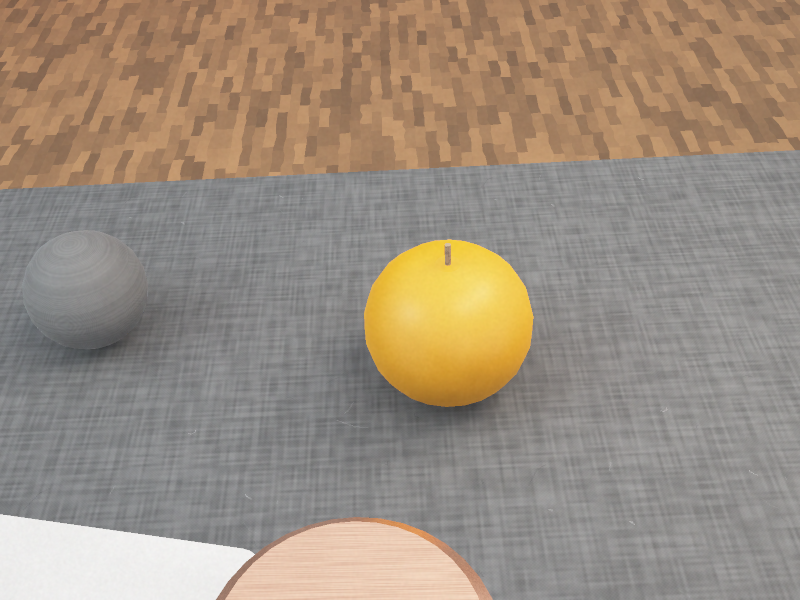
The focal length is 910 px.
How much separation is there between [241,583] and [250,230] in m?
0.31

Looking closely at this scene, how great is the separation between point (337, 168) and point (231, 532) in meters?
1.81

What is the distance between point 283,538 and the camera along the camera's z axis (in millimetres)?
240

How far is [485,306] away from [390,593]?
0.540 ft

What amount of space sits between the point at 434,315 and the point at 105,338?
0.531 ft

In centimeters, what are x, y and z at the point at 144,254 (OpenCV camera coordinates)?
(-13.9, -2.5, 49.9)

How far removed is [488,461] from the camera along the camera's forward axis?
388 millimetres

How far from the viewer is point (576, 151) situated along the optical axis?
2.15 metres

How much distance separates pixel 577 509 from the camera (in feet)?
1.21

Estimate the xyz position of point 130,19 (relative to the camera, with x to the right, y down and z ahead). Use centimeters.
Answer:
(-81.1, -84.4, 275.1)

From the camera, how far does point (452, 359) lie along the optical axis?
368 mm

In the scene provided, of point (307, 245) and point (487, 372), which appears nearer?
point (487, 372)

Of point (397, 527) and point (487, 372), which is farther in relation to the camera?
point (487, 372)

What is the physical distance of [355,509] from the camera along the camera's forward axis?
0.37 metres

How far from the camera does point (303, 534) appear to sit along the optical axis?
9.37 inches

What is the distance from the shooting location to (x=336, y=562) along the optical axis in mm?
232

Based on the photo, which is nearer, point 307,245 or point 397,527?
point 397,527

